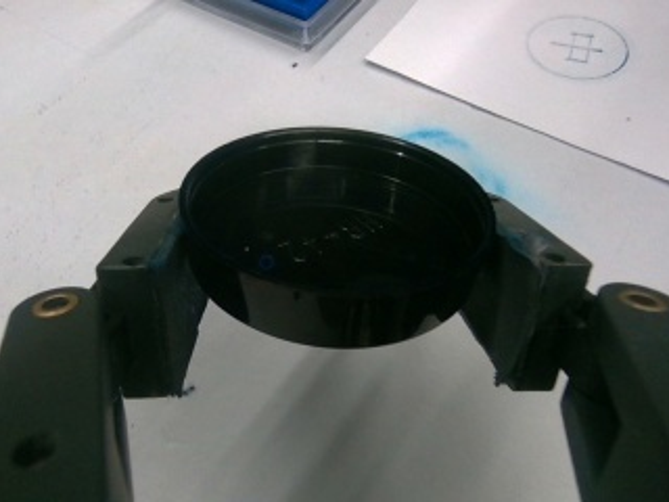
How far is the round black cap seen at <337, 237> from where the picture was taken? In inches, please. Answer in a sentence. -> The camera is 4.0 in from the round black cap seen at <337, 237>.
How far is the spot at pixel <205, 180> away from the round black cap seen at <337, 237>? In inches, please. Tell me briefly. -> Around 1.2 in, point to point.
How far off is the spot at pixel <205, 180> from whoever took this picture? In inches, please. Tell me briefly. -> Close to 3.8 in.
